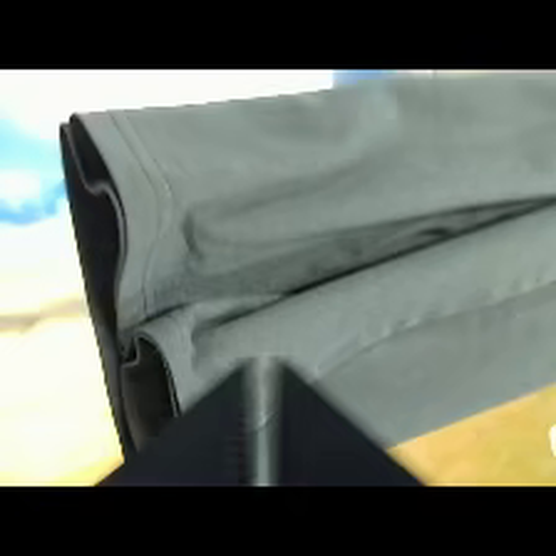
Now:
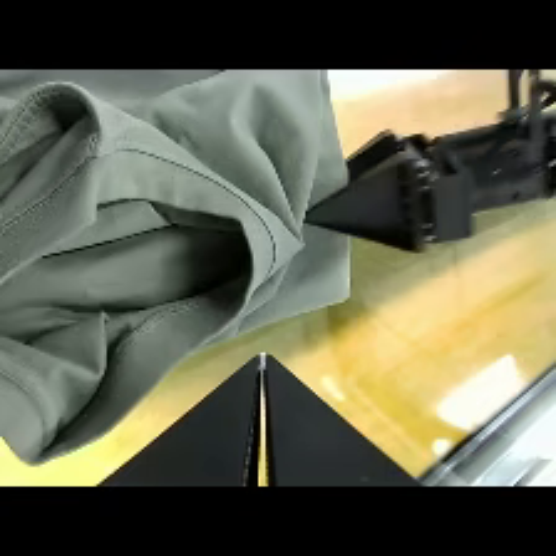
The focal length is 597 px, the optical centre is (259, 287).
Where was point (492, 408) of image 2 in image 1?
out of view
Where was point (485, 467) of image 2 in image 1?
out of view
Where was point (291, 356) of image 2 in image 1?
[535, 461]
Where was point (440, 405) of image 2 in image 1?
out of view
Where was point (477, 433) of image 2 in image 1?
out of view
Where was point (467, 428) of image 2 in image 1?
out of view
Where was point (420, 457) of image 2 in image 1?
out of view
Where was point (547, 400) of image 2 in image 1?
out of view
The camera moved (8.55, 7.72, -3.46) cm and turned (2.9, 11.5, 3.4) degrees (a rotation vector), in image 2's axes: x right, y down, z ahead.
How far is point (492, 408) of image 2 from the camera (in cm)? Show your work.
In image 1: out of view, so can't triangulate
Depth: about 65.2 cm
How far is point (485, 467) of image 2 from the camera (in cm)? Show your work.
In image 1: out of view, so can't triangulate
Depth: about 63.0 cm
